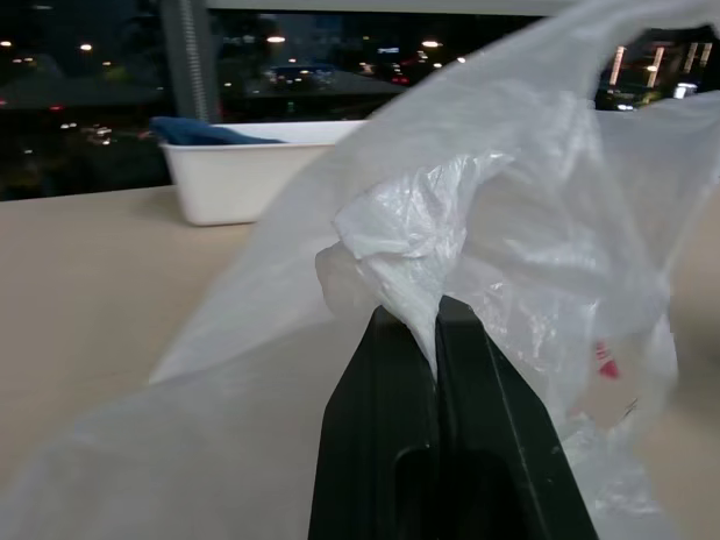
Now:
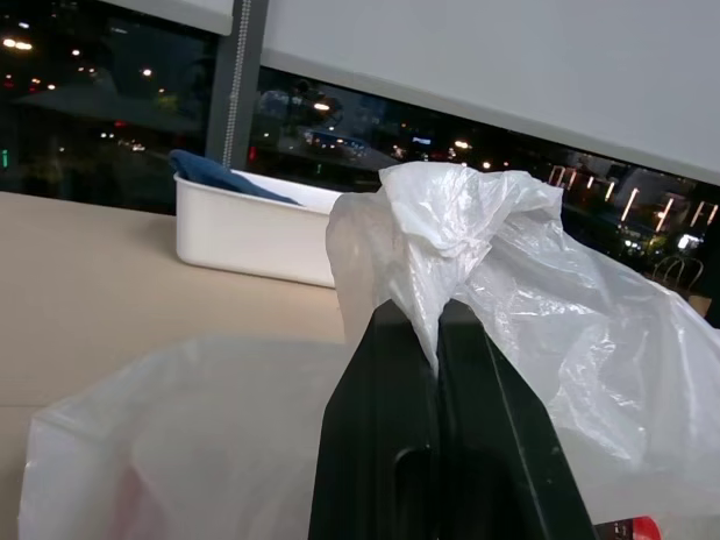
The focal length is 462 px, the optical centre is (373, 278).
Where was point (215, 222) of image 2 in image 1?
[212, 180]
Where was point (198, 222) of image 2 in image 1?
[195, 184]
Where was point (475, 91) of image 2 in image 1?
out of view
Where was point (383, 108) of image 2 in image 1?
[340, 24]
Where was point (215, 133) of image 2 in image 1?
[178, 94]
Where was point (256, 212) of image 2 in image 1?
[249, 159]
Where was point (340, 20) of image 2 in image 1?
out of view
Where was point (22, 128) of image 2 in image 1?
out of view
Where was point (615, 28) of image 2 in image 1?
out of view
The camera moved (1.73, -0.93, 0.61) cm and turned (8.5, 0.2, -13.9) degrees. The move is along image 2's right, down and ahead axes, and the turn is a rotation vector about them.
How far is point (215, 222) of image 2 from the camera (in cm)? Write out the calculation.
In image 1: (212, 180)
Lens distortion: small
With the camera's turn undone = (212, 180) rotated by (-8.5, -0.2, 13.9) degrees = (234, 214)
Disparity in x = 234 - 215 = 19 px
Pixels from centre = 234 - 373 = -139 px
Depth = (focal length · move right - pixels from centre · move ahead) / disparity = (462 · 1.73 - (-139) · 0.61) / 19 = (799.26 - (-84.79)) / 19 = 884.05 / 19 = 46.5 cm
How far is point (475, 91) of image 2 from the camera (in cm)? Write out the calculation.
In image 1: out of view, so can't triangulate
Estimated depth ≈ 91.1 cm
